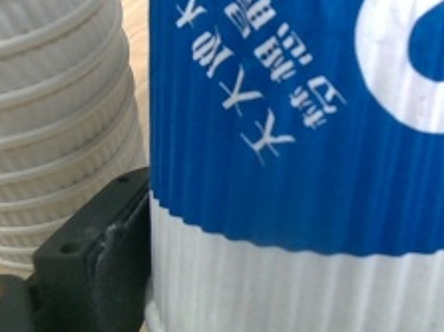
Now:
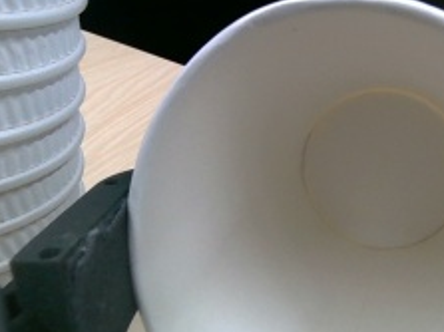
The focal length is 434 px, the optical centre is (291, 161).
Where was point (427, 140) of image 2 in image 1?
out of view
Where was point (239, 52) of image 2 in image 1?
out of view
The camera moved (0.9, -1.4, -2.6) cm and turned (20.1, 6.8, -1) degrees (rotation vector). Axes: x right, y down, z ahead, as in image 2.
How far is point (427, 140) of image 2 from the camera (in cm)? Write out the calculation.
Match in image 1: out of view, so can't triangulate
Depth by eye ~ 10.0 cm
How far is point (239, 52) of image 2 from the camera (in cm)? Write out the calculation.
Match in image 1: out of view, so can't triangulate
Depth by eye ~ 7.2 cm
